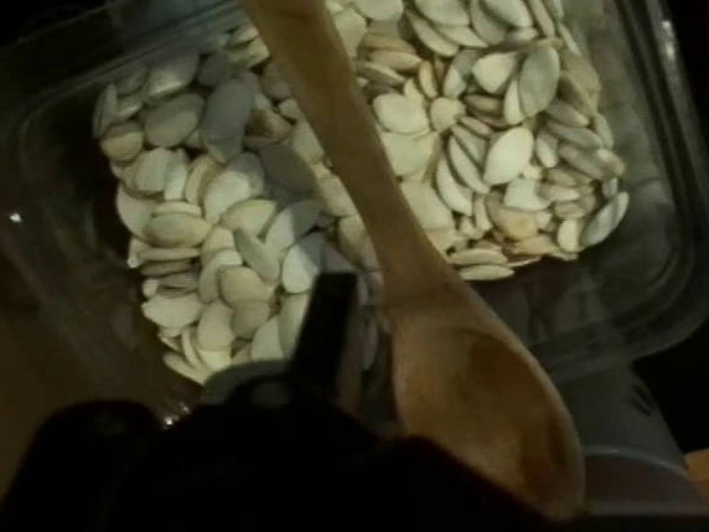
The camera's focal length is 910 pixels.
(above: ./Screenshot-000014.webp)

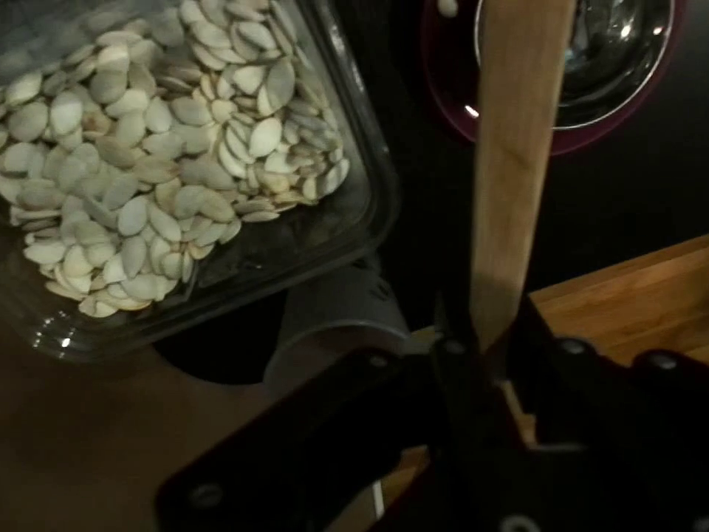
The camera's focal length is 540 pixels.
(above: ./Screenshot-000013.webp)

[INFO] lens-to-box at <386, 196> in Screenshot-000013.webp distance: 234 millimeters.
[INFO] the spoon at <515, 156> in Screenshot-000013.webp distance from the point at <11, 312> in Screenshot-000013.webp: 232 millimeters.
